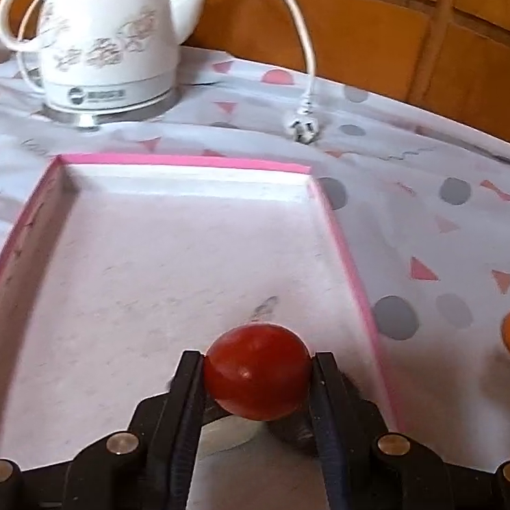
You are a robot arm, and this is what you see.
How much is the width of the red tomato? Tell me briefly.
Maybe 3.0 cm.
whats closer to the camera the white electric kettle or the red tomato
Answer in a sentence.
I'd say the red tomato.
Measure the straight-line distance from the red tomato at (257, 371) to the patterned cloth at (465, 212). Answer in a sentence.
My estimate is 31.5 cm.
